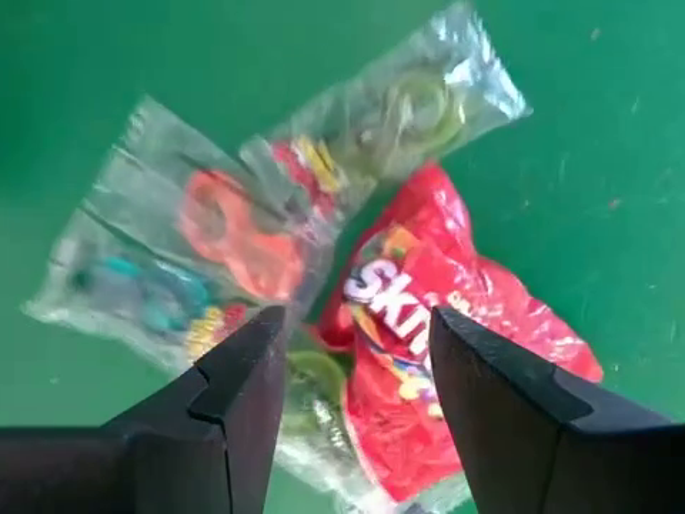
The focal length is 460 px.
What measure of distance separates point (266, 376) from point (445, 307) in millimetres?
44

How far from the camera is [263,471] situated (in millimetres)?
83

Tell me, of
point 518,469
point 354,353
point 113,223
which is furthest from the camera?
point 113,223

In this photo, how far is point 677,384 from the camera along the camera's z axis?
0.134 metres

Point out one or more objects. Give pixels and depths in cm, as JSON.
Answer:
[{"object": "red candy pack", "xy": [393, 407], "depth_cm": 12.6}]

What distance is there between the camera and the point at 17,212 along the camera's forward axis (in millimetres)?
151

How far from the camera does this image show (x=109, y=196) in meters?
0.146

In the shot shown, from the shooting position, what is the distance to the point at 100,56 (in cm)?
14.6

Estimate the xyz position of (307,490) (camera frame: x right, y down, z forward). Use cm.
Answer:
(-1.1, 7.3, 14.5)

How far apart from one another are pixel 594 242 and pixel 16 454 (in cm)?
14.0

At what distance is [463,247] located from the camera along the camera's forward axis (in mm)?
132

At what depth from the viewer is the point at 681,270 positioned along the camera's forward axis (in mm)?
132

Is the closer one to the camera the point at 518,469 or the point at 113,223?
the point at 518,469

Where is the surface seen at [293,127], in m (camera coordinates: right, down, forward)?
(-0.015, -0.039, 0.139)

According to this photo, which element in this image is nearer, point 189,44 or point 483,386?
point 483,386

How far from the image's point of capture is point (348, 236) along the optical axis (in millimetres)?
138

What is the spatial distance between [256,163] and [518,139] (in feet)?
0.253

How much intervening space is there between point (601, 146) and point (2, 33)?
7.58 inches
